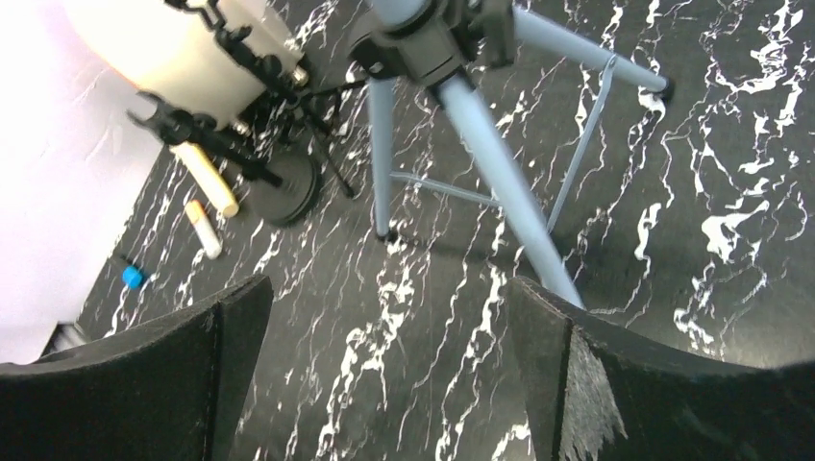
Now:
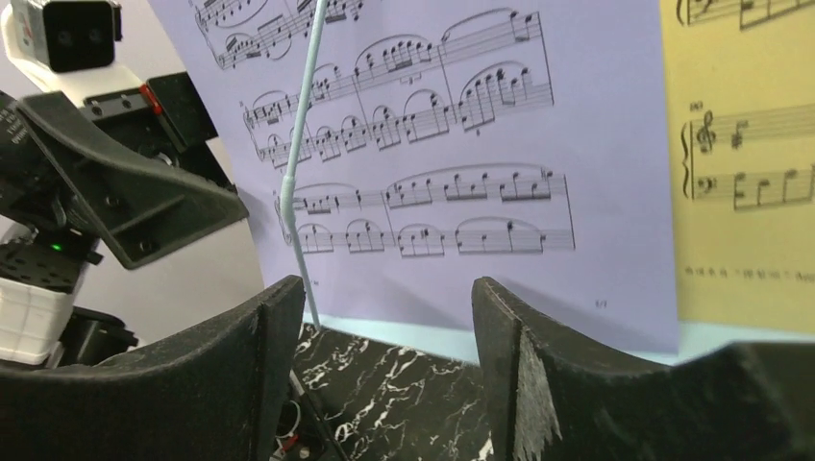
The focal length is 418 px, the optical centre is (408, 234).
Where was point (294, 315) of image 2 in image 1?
on the gripper
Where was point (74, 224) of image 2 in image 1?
out of view
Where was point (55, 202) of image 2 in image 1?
out of view
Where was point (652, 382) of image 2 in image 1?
on the gripper
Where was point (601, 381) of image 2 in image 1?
on the gripper
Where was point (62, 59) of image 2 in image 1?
out of view
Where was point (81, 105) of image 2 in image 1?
out of view
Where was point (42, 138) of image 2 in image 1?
out of view
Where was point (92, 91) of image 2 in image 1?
out of view
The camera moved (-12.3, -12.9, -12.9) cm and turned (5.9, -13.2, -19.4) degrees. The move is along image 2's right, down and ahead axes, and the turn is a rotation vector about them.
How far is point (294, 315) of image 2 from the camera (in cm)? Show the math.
In image 1: it moves with the camera, so can't triangulate
Depth ≈ 13.5 cm
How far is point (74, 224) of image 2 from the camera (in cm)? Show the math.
In image 1: out of view, so can't triangulate
Depth ≈ 30.3 cm
